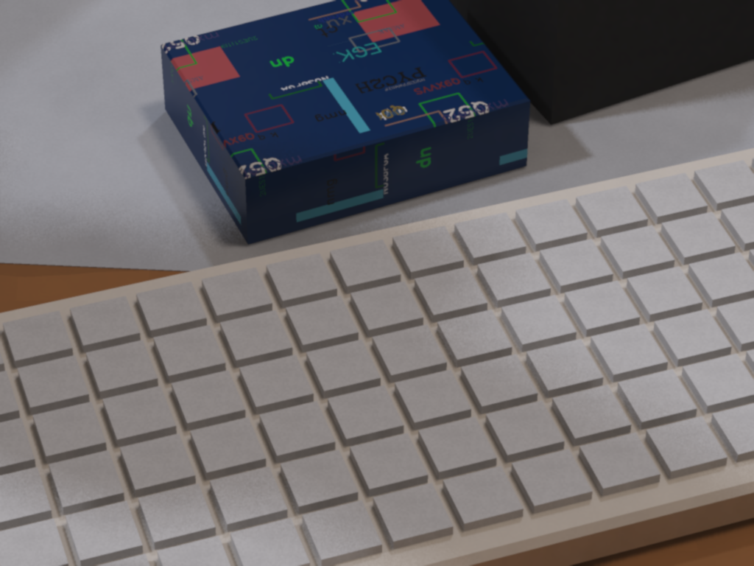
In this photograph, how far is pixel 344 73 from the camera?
28.67 inches

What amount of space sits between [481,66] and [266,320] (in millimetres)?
122

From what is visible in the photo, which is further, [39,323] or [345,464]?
[39,323]

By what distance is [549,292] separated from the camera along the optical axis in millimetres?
671

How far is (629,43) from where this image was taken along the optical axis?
0.746 m

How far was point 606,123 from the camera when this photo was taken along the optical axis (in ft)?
2.472

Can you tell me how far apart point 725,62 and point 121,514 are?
0.277 metres

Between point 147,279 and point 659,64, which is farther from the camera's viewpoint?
point 659,64

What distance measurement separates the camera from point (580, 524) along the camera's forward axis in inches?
23.90

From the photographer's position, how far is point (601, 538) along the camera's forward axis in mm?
610

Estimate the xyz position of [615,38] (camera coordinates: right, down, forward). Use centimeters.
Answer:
(7.4, -7.6, 74.1)

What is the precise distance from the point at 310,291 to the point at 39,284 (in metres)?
0.085

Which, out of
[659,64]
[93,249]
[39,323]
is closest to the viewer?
[39,323]

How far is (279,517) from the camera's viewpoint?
608mm

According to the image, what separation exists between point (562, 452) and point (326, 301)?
0.086 meters

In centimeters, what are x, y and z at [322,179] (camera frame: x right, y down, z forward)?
(-1.6, -3.1, 70.4)

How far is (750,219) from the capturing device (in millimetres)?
692

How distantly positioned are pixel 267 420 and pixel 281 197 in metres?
0.094

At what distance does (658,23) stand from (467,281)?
127 millimetres

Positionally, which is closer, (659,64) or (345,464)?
(345,464)

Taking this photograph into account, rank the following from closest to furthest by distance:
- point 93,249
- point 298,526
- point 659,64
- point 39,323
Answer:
point 298,526
point 39,323
point 93,249
point 659,64

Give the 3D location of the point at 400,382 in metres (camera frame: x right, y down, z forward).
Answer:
(0.006, 0.027, 0.641)

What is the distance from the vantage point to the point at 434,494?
611mm
